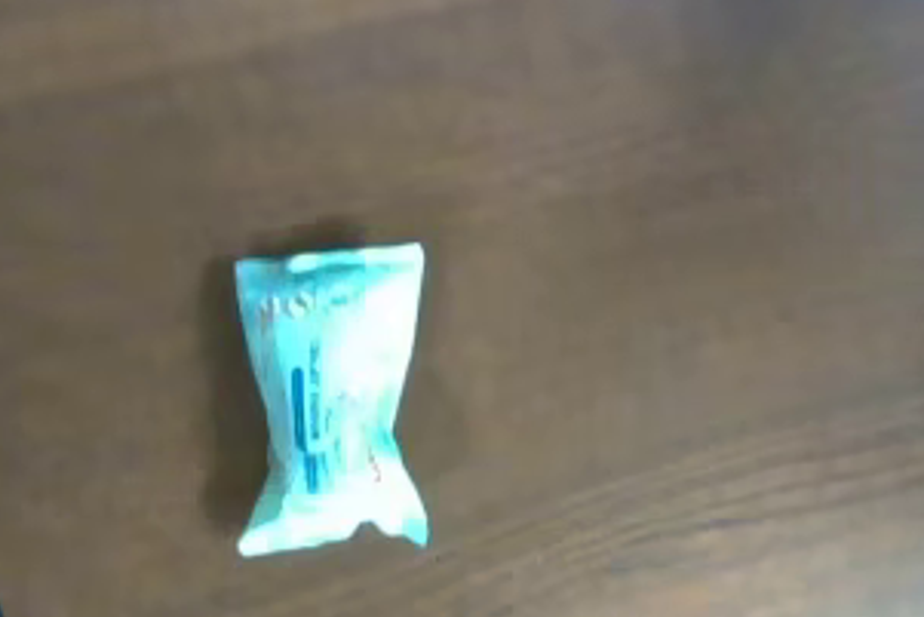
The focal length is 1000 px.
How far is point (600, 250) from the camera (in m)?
0.45
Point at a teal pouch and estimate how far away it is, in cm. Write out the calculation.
Pixel: (333, 299)
Opposite edges: (328, 254), (334, 543)
Span in pixels = √((334 − 328)² + (543 − 254)²) = 289 px
True span ≈ 11.6 cm
Depth = focal length × true span / span in pixels = 1000 × 11.6 / 289 = 40.1 cm
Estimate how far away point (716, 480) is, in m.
0.44
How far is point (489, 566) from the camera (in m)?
0.43
